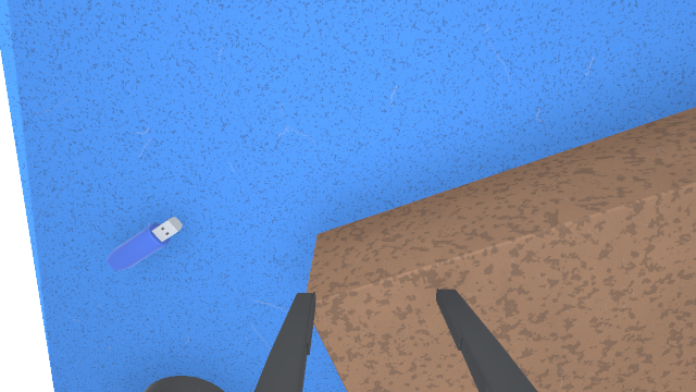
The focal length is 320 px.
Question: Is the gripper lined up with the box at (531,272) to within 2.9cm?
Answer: No

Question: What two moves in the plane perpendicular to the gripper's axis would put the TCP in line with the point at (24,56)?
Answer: Left 16.5cm, then up 8.9cm

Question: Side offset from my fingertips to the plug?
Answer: Left 12.1cm

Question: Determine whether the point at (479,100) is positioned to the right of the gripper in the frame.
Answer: Yes

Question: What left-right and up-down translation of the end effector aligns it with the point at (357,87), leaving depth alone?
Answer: Left 0.5cm, then up 7.4cm

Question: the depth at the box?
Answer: 12.0cm

